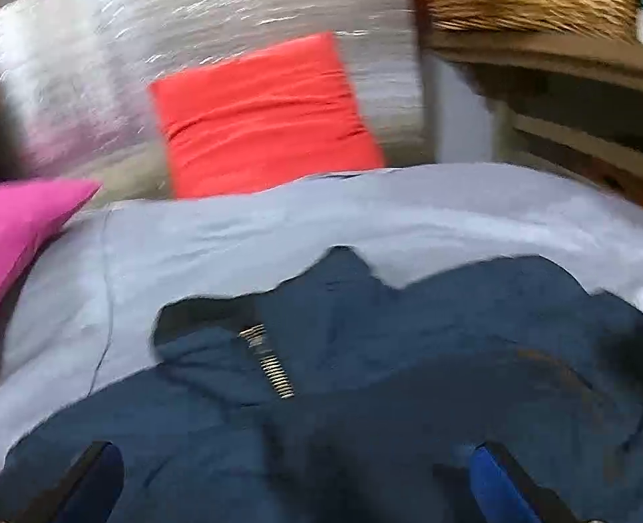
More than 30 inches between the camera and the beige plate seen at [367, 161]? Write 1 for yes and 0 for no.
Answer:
no beige plate in view
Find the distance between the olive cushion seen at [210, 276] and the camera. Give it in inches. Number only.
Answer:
no olive cushion visible
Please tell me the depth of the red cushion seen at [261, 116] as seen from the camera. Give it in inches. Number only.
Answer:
29.4
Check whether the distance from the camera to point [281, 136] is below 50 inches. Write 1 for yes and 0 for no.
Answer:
1
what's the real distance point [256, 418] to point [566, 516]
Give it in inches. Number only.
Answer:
8.2
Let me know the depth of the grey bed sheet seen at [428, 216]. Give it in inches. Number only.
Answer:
18.7
